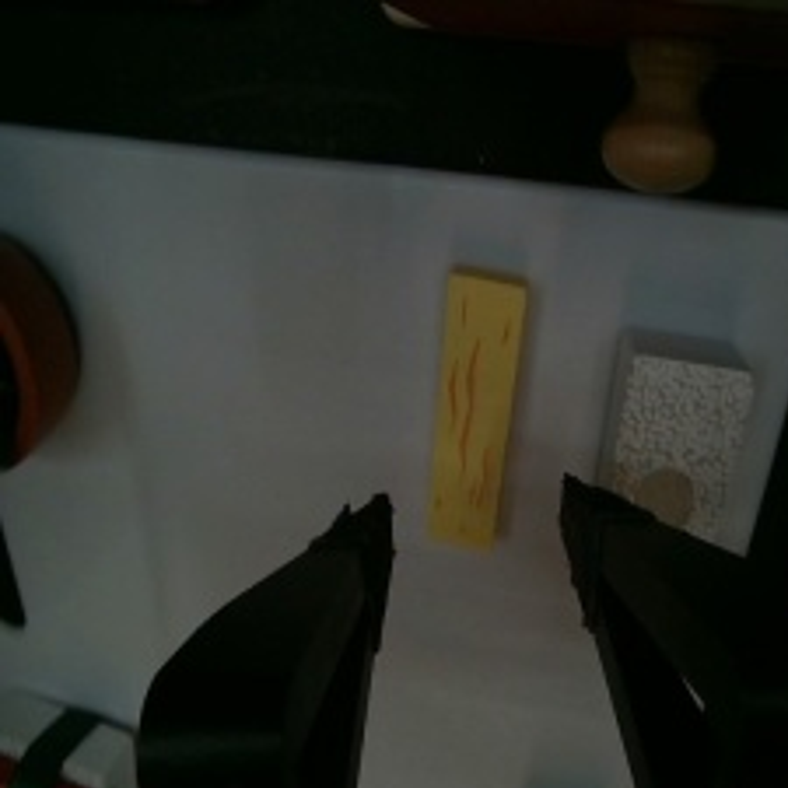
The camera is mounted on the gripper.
Input: Would you mind estimating how wide the egg is?
A. 5.1 centimetres B. 1.3 centimetres C. 2.6 centimetres
Output: C. 2.6 centimetres
Input: Which is closest to the camera between the white board and the rice?
A. the white board B. the rice
Output: B. the rice
Input: What's the distance from my viewpoint to the egg?
A. 11.1 centimetres B. 57.8 centimetres C. 33.4 centimetres D. 19.3 centimetres
Output: D. 19.3 centimetres
